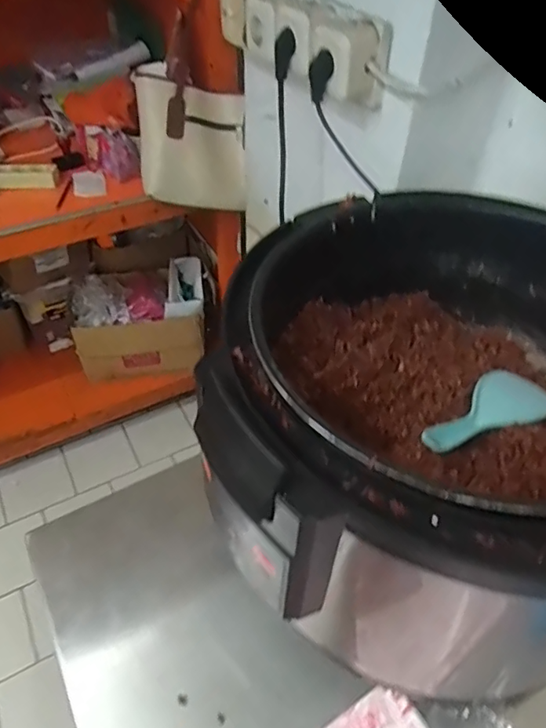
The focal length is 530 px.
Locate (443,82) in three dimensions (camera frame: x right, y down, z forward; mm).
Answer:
(183, -303, 575)

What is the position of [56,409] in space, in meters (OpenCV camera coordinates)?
(-0.610, 0.129, 1.478)

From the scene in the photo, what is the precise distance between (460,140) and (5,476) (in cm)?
140.0

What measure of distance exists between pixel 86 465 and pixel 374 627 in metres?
1.329

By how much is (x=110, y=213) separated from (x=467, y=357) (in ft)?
2.504

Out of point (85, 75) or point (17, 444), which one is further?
point (17, 444)

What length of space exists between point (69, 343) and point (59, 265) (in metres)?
0.300

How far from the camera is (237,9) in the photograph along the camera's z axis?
66.2cm

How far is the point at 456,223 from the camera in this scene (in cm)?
52.6

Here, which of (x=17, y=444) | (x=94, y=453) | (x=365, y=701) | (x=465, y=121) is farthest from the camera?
(x=94, y=453)

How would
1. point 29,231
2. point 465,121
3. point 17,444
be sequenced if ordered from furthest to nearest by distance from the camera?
point 17,444 → point 29,231 → point 465,121

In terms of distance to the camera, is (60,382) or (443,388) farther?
(60,382)

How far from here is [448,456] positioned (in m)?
0.460

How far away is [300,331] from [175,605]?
0.349 metres

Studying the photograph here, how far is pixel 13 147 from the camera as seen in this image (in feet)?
3.437

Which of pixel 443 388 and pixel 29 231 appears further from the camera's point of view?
pixel 29 231

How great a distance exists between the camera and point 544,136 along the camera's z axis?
659mm

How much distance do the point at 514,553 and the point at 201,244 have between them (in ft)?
4.082

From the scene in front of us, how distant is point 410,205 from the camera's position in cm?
51.4

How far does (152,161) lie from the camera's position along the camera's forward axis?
38.01 inches

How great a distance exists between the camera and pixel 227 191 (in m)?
1.055

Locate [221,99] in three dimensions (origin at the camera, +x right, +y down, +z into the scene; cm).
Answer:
(-9.0, -46.0, 91.7)

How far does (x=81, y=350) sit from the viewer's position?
146.9cm
